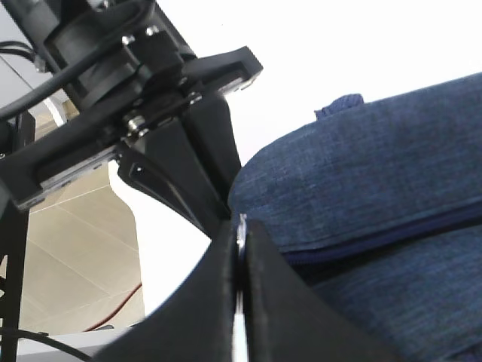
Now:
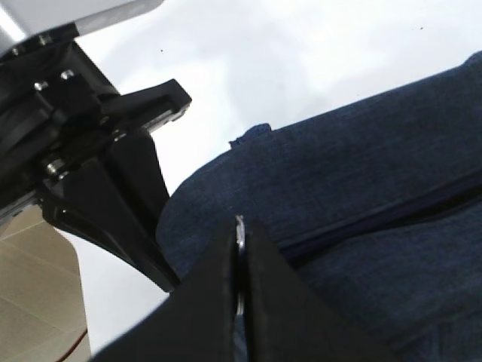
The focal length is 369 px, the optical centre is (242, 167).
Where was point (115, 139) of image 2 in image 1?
[191, 102]
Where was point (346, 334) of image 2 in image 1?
on the gripper
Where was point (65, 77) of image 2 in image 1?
[150, 33]
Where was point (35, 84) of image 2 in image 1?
[123, 37]
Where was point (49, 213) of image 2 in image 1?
[124, 171]
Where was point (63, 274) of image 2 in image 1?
[111, 241]
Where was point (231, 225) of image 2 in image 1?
on the gripper
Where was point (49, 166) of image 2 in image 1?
[130, 122]
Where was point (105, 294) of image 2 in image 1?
[161, 259]
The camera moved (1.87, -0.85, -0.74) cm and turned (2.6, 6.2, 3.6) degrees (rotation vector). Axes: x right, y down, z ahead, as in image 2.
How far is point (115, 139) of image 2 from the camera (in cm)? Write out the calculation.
Same point in image 1: (191, 102)
Lens distortion: small
Without the rotation = (191, 102) rotated by (-2.6, -6.2, -3.6) degrees = (146, 123)
Shift in x = 146 − 115 = 31 px
Pixels from centre = 146 − 242 = -96 px
Depth = (focal length × move right − pixels from centre × move ahead) / shift = (369 × 1.87 − (-96) × (-0.74)) / 31 = (690.03 − 71.04) / 31 = 618.99 / 31 = 20.0 cm
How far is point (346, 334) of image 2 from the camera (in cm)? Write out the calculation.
Same point in image 1: it moves with the camera, so can't triangulate
Estimated depth ≈ 6.3 cm
